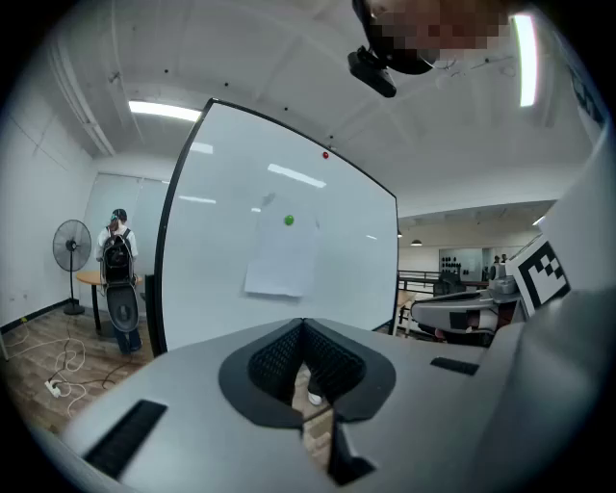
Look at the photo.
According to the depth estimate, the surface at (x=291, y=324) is 3.7in from the camera.
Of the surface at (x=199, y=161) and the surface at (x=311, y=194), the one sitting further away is the surface at (x=311, y=194).
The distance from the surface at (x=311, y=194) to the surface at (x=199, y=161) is 14.2in.
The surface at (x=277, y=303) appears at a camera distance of 16.1in.
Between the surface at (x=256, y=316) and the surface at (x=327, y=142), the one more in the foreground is the surface at (x=256, y=316).
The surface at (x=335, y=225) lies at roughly 22.3in from the camera.
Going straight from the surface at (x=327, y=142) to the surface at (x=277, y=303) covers 131.8in.
